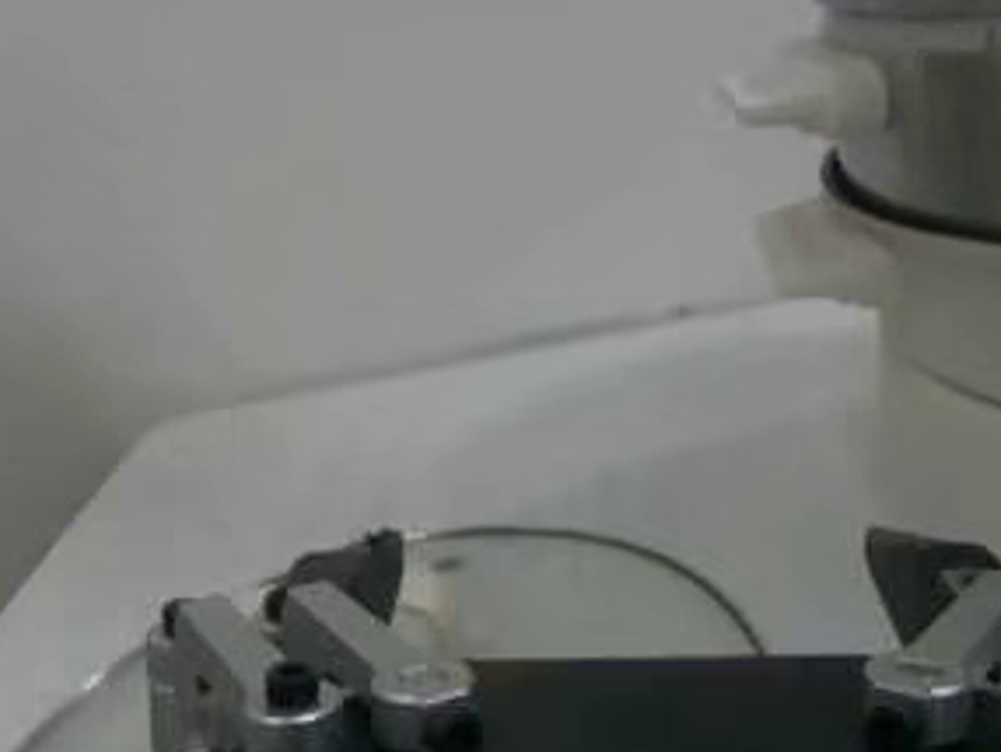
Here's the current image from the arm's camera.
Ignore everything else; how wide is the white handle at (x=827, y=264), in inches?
1.3 inches

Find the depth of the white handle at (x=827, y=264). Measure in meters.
0.398 meters

